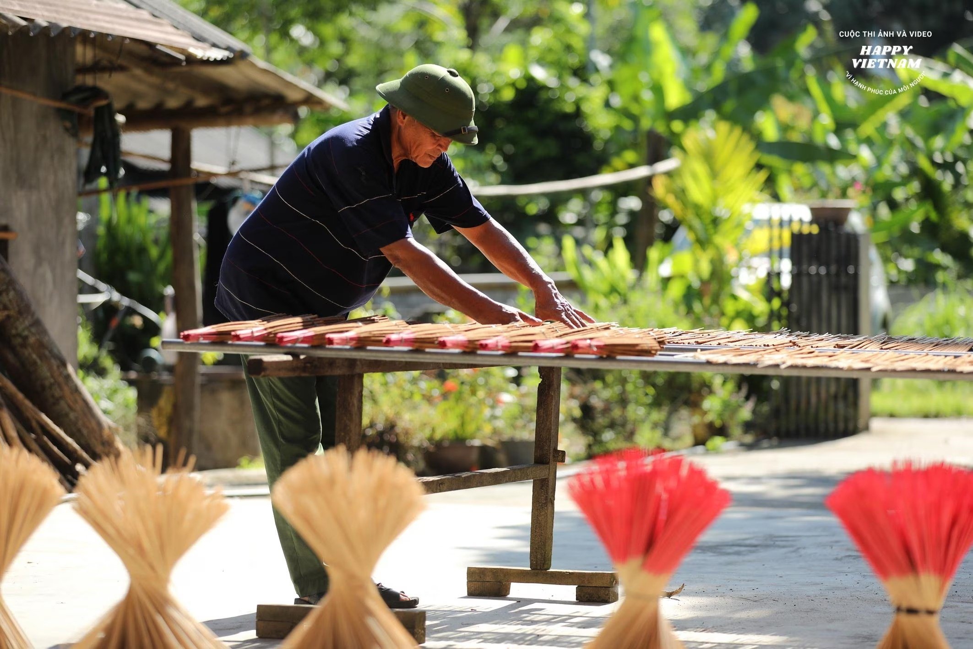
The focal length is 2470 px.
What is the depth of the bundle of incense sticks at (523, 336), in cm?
578.5
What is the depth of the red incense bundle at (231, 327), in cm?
628.1
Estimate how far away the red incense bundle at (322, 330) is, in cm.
605.5
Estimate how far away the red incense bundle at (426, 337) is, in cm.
593.7
